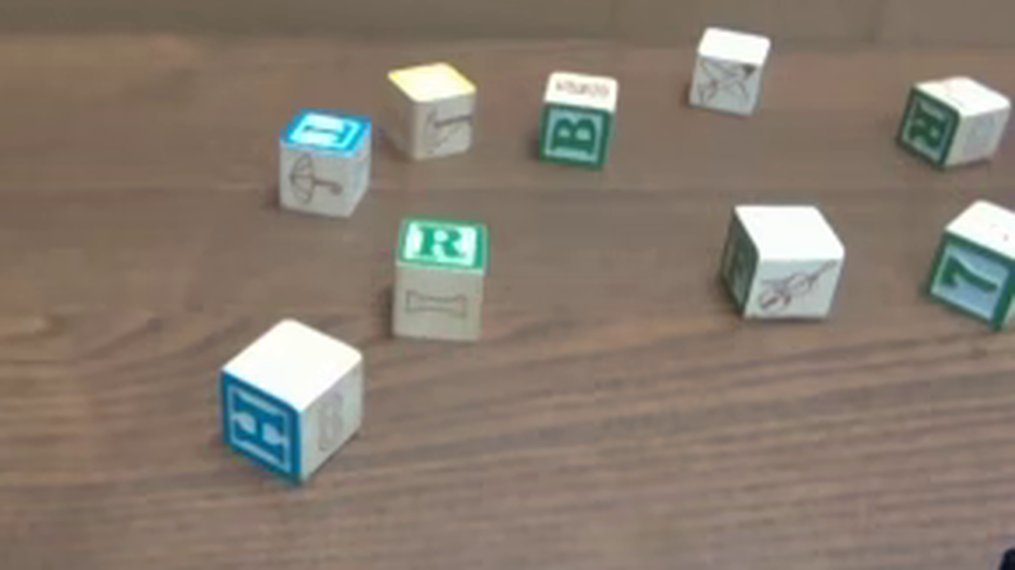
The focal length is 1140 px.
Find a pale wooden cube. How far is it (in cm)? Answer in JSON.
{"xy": [288, 386], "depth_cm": 32.2}
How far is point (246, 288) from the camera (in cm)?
41.5
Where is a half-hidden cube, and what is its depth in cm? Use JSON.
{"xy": [995, 246], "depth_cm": 40.0}
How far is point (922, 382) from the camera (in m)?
0.379
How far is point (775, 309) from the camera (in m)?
0.403
